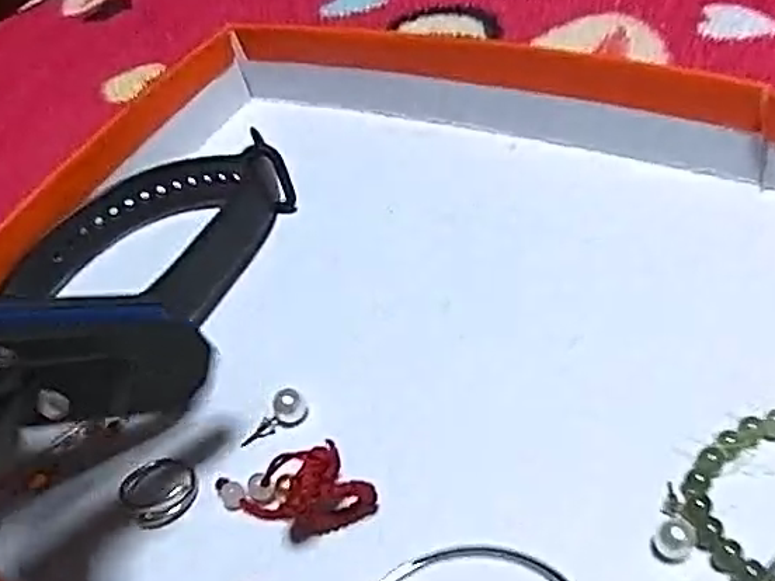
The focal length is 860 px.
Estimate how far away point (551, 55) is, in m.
0.229
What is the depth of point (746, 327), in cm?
19.3
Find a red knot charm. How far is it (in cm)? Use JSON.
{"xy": [316, 494], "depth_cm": 16.8}
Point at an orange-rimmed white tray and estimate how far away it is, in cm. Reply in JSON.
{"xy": [765, 119], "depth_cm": 20.7}
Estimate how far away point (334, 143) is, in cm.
26.4
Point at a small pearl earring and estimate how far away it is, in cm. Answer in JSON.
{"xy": [284, 410], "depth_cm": 19.8}
